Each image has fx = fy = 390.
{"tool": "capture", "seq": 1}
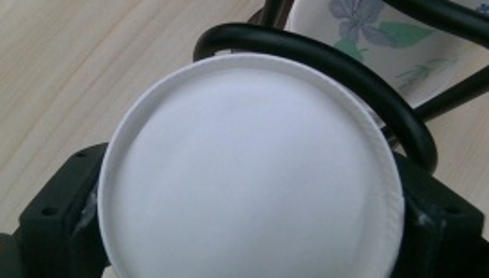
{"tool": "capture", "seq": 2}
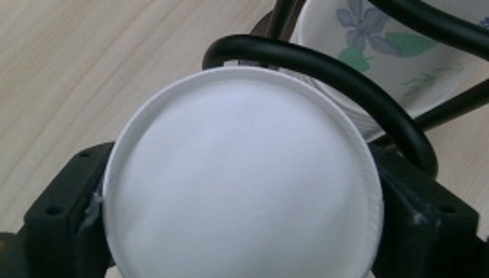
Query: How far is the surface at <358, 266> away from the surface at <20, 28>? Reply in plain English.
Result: Straight line: 242 mm.
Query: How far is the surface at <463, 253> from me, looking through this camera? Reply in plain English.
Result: The camera is 70 mm from the surface at <463, 253>.
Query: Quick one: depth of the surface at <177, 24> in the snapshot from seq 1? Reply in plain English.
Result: It's about 235 mm away.
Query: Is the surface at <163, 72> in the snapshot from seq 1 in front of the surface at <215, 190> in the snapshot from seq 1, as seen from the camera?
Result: Nope.
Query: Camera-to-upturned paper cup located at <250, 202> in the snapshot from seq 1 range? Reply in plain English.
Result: About 73 mm from the camera.
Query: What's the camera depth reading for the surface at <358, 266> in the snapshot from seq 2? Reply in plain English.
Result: Looks like 71 mm.
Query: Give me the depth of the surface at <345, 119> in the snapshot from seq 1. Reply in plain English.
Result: Approximately 76 mm.
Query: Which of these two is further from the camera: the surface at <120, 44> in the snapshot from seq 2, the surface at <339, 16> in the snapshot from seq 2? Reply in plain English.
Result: The surface at <120, 44> in the snapshot from seq 2 is the more distant one.
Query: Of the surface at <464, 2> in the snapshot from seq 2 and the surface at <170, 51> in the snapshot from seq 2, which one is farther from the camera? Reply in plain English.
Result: The surface at <170, 51> in the snapshot from seq 2 is the farther one.
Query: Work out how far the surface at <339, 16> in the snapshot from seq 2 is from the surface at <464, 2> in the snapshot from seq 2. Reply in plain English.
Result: It's about 41 mm.
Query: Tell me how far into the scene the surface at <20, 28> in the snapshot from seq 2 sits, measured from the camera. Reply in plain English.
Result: It's 229 mm away.
